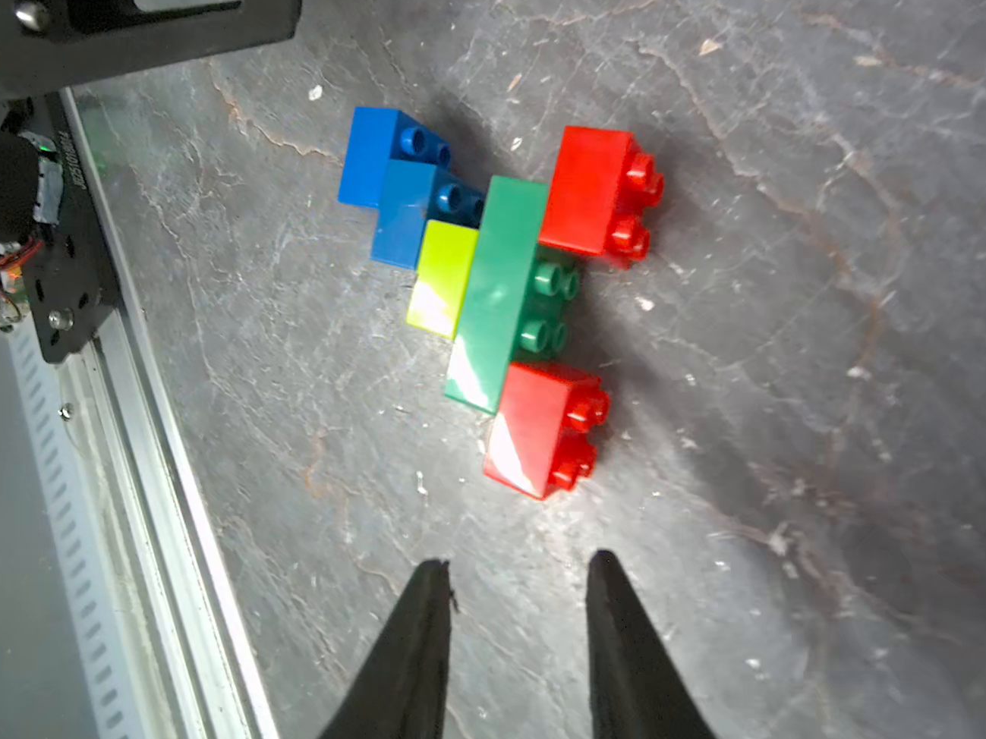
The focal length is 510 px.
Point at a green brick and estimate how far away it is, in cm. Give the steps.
Pixel: (526, 278)
Opposite edges: (466, 288), (562, 309)
Size in the image = sqrt((562 - 466)^2 + (309 - 288)^2) = 98 px
True size ≈ 3.0 cm
Depth = focal length * true size / size in the image = 510 * 3.0 / 98 = 15.6 cm
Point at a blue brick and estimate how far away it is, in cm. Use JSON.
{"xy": [389, 136], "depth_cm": 17.0}
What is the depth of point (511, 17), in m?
0.189
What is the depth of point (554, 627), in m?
0.166
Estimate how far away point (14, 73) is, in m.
0.135
